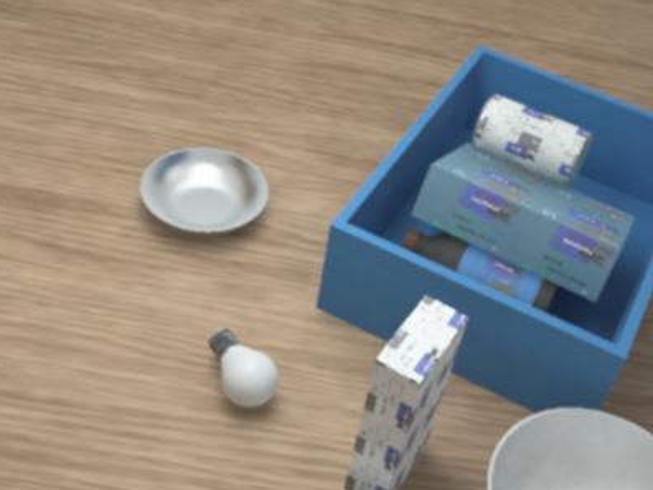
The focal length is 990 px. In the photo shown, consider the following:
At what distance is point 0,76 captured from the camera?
4.099 ft

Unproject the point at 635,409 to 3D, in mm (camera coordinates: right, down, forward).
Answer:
(312, 166, 988)

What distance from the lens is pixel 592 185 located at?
1237 mm

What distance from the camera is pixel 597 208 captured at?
1.077 m

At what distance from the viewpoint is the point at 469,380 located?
0.987m

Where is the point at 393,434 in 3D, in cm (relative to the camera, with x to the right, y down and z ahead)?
(5.4, 15.3, 79.7)

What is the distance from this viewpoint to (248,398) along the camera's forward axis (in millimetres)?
905

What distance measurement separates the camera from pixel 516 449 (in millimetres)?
878

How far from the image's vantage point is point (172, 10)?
4.622 ft

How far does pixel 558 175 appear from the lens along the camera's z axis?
3.557 ft

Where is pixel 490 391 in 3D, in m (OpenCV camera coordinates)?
(0.164, 0.146, 0.982)

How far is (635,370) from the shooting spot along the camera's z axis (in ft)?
3.367
